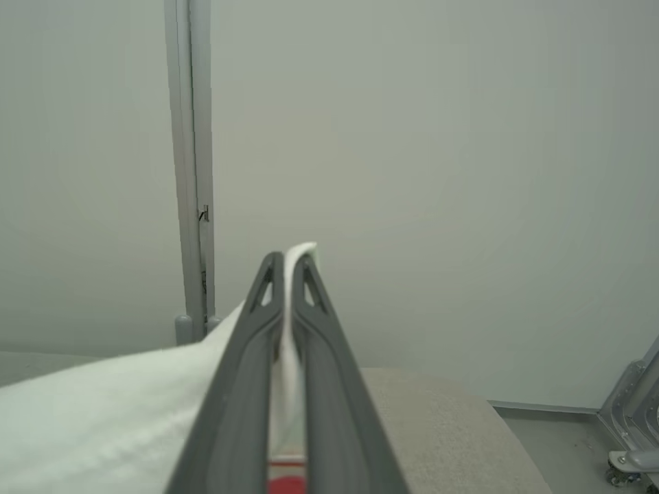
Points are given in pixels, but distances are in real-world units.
Straight-line distance, point column 262, row 215 to point column 243, row 81? Just about 23.6 centimetres.
I'm wondering how far point column 476, row 51 is from point column 485, row 180. About 21.6 centimetres apart.
Report the depth value at point column 485, row 180. Roughly 64.3 centimetres from the viewpoint.
